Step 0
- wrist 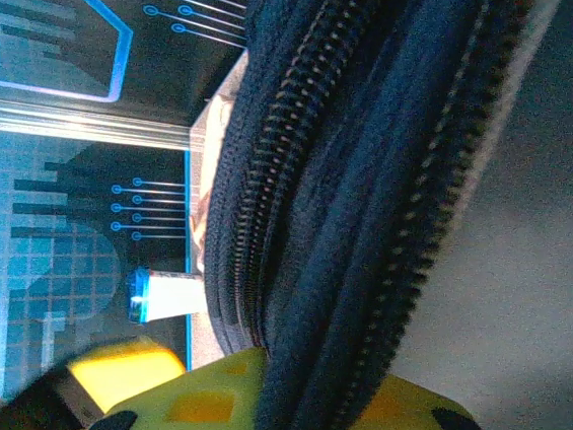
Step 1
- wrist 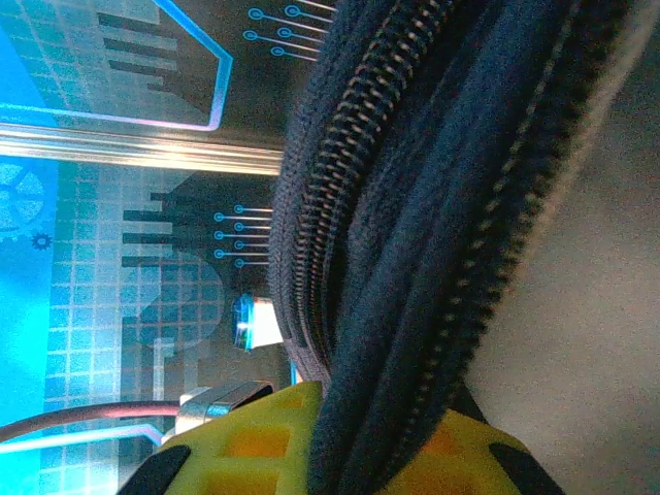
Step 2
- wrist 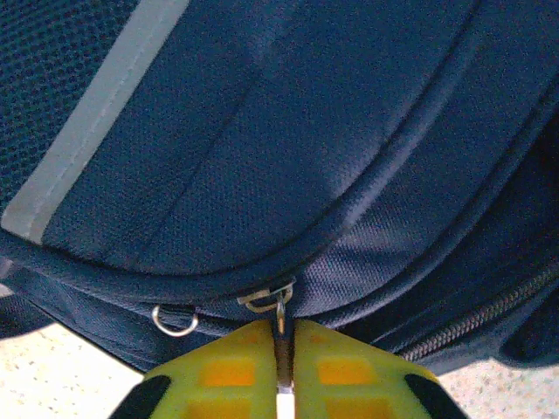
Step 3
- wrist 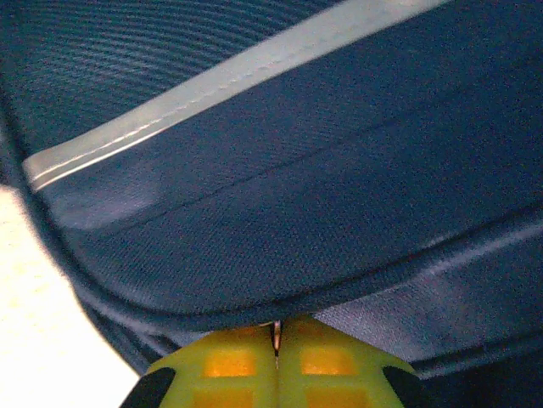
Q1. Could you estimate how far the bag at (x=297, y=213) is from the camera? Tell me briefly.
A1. About 10.0 centimetres from the camera.

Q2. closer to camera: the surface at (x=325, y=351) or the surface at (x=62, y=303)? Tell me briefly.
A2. The surface at (x=325, y=351).

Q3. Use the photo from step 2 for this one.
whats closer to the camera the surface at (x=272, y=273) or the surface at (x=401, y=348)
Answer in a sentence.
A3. The surface at (x=272, y=273) sits closer.

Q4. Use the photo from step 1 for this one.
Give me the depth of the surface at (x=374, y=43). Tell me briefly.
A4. 7.3 centimetres or so.

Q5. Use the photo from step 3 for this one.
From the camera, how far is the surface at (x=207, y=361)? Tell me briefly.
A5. 6.9 centimetres or so.

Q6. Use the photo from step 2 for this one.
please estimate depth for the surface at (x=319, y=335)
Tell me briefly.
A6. About 8.0 centimetres.

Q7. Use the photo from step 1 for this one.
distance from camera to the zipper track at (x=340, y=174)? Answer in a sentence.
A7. That's 8.1 centimetres.

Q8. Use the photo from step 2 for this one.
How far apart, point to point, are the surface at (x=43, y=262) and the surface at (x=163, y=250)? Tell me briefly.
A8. Around 3.0 centimetres, point to point.

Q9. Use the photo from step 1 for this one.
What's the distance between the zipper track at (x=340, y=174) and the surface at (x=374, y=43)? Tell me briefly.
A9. 2.5 centimetres or so.

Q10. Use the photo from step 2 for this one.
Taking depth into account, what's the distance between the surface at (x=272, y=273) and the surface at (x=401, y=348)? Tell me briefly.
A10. 5.6 centimetres

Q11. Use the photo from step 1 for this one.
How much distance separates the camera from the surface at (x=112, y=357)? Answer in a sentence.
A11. The camera is 69.6 centimetres from the surface at (x=112, y=357).

